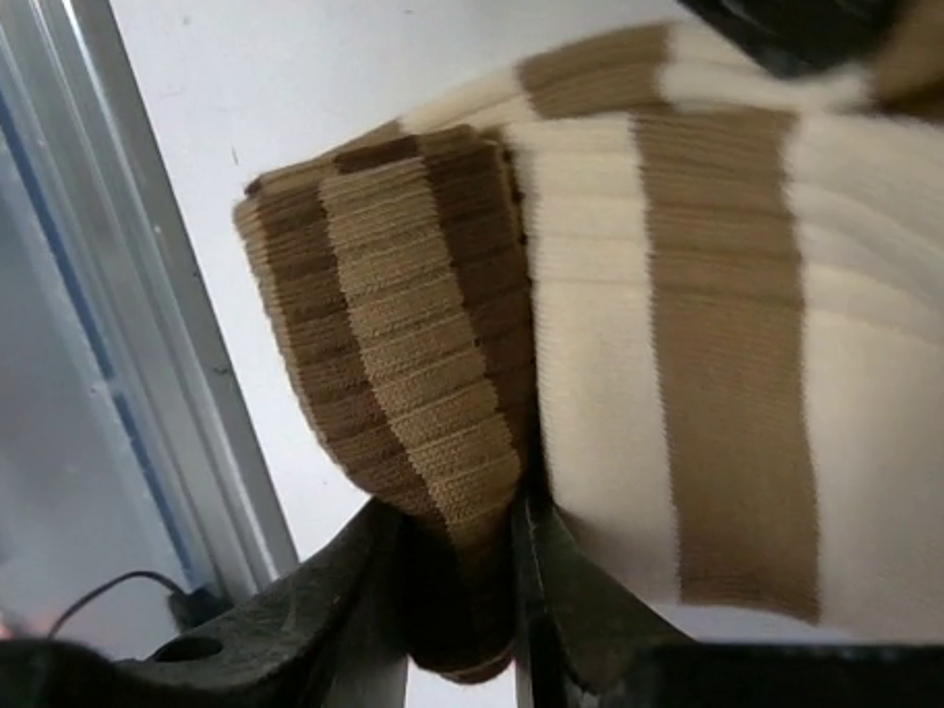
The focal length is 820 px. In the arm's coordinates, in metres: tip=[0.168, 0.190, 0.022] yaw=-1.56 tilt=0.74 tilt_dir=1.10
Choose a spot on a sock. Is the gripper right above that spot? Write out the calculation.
Sock: at (415, 315)
Going straight down, the gripper lands at: (520, 454)
Offset right in the image ≈ 0.003 m
Offset up in the image ≈ 0.042 m
Image right, in the arm's axes = (cos(yaw), sin(yaw)) = (cos(-1.56), sin(-1.56)) = (0.011, -1.000)
Image up, in the arm's axes = (-sin(yaw), cos(yaw)) = (1.000, 0.011)
Move = offset right × image right + offset up × image up = 0.003 × (0.011, -1.000) + 0.042 × (1.000, 0.011) = (0.042, -0.003) m
New position = tip + move = (0.168, 0.190) + (0.042, -0.003) = (0.210, 0.187) m
Length of the move = √(0.042² + (-0.003)²) = 0.042 m
Lined up (within 0.02 m)? 0.042 ≥ 0.02, so no
